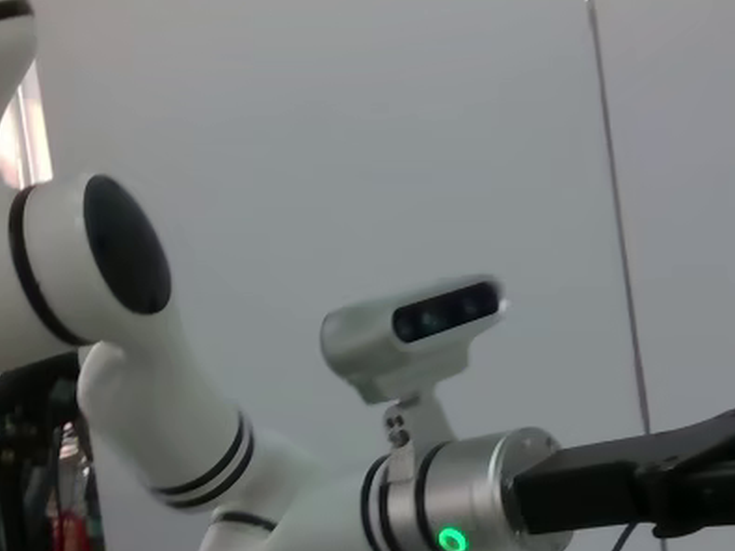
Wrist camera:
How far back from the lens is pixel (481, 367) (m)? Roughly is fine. 0.80 metres.
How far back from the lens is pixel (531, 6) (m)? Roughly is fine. 0.80 metres.
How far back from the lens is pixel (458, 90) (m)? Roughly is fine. 0.81 metres.
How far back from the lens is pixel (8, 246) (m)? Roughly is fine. 0.43 metres.
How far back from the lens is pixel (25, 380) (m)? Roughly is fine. 1.48 metres.
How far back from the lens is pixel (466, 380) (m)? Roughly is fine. 0.80 metres.
